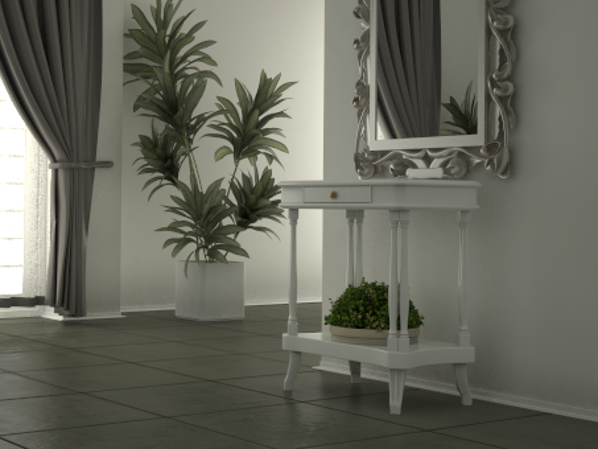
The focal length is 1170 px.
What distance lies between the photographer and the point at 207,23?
8.00 meters

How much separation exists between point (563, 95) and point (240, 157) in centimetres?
355

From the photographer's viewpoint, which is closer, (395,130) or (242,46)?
(395,130)

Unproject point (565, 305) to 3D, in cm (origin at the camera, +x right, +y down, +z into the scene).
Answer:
(92, 28, 415)

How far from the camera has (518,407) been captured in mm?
4261

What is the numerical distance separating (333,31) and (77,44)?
223cm

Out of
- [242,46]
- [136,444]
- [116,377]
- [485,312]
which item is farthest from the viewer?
[242,46]

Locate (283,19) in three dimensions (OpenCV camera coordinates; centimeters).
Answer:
(-12, -149, 842)

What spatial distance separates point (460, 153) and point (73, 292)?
2.93 metres

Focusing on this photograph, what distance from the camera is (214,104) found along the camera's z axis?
805 centimetres

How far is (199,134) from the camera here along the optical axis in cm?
797

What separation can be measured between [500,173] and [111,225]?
3467 mm

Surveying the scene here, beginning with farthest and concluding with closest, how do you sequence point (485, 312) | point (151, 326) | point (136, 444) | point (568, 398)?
point (151, 326)
point (485, 312)
point (568, 398)
point (136, 444)

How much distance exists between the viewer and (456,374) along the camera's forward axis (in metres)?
4.27

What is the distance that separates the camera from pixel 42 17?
22.0 feet

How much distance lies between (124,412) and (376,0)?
6.48 ft

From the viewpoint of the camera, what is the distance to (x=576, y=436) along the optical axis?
12.3 feet

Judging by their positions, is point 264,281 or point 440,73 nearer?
point 440,73

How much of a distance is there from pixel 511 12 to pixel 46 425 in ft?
7.25

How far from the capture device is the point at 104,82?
7.15 m

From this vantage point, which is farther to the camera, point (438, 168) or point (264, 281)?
point (264, 281)

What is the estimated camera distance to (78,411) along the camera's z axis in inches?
155

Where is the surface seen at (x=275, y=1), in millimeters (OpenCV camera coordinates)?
(-173, -1604, 8369)
